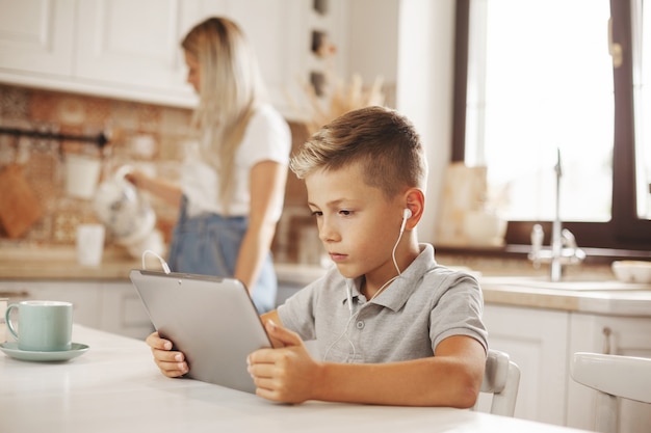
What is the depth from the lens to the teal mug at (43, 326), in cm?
119.5
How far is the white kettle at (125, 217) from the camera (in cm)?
302.9
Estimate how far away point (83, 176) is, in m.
3.098
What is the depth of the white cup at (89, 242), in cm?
294.3
